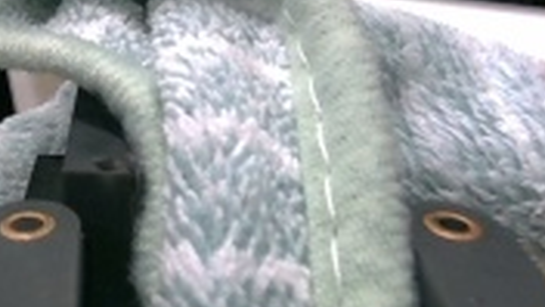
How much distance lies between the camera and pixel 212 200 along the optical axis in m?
0.075

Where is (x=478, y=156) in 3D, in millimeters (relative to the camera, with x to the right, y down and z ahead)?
(27, 0, 98)

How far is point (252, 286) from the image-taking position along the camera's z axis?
7.4 centimetres

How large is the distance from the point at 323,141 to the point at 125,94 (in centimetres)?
2.4

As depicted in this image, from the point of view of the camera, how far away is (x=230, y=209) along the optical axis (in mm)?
75

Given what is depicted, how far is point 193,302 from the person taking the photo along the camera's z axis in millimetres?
73

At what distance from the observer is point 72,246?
2.74 inches

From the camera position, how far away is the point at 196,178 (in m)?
0.076

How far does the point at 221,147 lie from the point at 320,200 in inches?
0.49

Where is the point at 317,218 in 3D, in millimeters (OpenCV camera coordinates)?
(5, 7, 79)

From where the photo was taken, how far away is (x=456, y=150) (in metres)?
0.098

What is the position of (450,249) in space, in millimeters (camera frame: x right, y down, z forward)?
(18, 10, 77)

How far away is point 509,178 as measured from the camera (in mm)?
98

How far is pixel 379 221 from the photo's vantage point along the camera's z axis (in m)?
0.077
